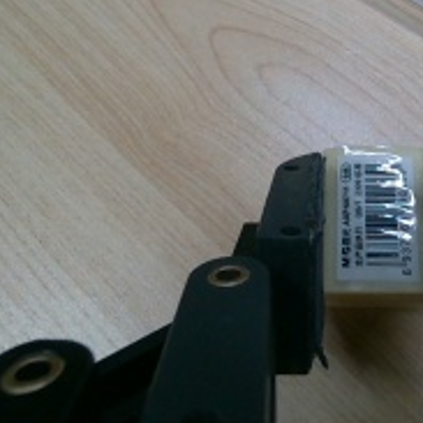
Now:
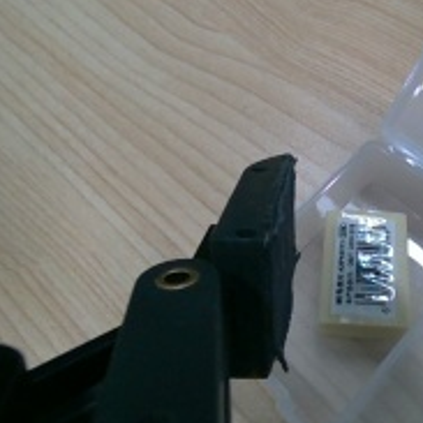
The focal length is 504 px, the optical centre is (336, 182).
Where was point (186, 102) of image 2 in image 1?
out of view
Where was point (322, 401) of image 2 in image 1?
out of view
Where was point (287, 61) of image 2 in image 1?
out of view
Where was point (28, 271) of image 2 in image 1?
out of view
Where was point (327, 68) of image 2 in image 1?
out of view
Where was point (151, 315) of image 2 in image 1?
on the gripper
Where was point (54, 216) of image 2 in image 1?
out of view
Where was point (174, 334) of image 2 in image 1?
on the gripper
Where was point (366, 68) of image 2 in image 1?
out of view
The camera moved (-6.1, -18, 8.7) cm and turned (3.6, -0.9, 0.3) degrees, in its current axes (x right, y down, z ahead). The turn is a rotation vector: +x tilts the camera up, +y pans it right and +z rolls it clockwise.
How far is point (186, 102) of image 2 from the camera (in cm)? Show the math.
Same point in image 1: out of view, so can't triangulate
Depth ≈ 18.0 cm
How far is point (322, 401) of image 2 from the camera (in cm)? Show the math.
Same point in image 1: out of view, so can't triangulate
Depth ≈ 12.6 cm
